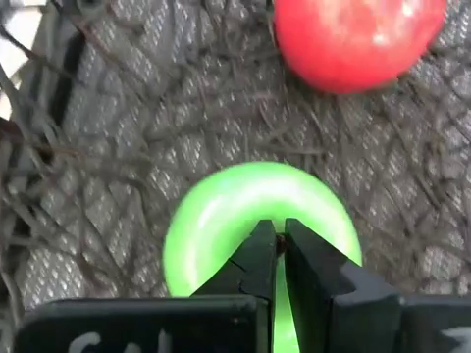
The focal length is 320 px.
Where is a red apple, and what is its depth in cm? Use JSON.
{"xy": [352, 40], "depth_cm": 14.1}
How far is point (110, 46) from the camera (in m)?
0.194
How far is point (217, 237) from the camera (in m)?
0.105
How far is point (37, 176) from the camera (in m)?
0.185
